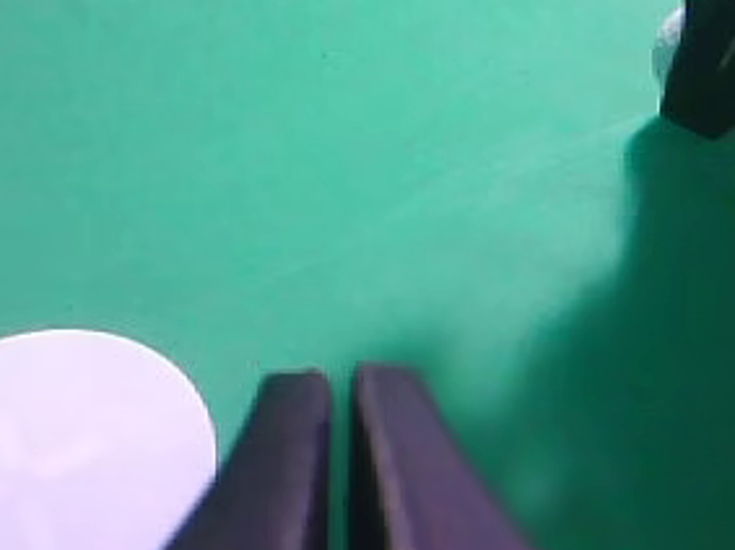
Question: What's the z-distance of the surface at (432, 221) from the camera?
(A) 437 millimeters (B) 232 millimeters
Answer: A

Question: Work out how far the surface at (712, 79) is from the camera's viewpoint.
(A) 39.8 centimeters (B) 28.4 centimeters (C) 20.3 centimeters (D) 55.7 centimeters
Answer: A

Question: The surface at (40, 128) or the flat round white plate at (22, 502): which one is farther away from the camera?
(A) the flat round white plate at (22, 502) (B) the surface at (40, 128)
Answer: B

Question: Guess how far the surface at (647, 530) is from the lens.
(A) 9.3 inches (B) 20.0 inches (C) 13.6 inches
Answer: C

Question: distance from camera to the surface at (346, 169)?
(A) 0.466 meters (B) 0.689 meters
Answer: A

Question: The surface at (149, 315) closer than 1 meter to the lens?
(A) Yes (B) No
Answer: A

